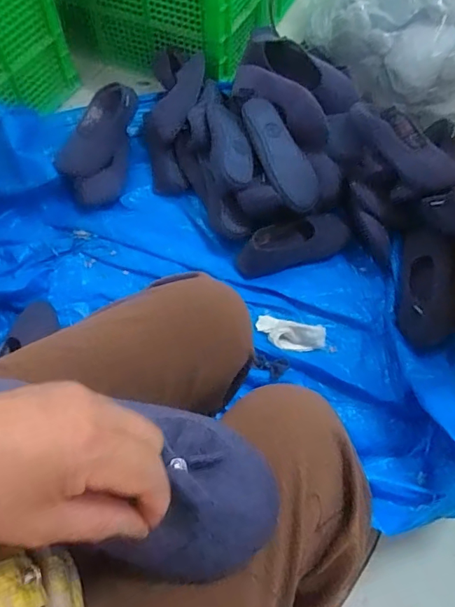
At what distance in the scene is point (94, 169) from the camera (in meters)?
1.040

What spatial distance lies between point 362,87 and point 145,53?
0.584 metres

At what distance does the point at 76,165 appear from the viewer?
3.355 ft

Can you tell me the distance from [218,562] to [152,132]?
101.5cm

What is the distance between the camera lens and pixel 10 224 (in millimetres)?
1010

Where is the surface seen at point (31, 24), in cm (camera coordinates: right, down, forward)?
(-45.1, -64.0, 107.7)

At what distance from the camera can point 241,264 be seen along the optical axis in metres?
0.979

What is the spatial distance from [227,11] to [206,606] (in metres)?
1.160

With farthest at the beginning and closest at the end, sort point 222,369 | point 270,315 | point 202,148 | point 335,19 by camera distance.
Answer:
point 335,19 → point 202,148 → point 270,315 → point 222,369

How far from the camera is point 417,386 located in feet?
2.608

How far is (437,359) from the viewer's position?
0.810 m

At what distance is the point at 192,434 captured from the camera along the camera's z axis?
0.303 meters

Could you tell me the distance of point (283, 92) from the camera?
0.960 meters

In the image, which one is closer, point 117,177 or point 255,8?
point 117,177

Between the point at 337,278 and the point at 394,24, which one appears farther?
the point at 394,24

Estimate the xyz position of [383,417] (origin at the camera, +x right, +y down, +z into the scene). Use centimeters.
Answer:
(27.6, 20.1, 82.6)

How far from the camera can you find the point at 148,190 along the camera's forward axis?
1.084 m

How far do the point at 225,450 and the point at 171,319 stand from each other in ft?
0.411

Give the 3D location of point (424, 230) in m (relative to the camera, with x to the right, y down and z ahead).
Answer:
(0.377, -0.140, 0.897)

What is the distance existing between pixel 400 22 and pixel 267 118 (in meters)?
0.470

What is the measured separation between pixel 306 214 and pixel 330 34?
0.584 metres

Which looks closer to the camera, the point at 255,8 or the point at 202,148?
the point at 202,148

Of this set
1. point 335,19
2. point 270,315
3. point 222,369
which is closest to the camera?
point 222,369
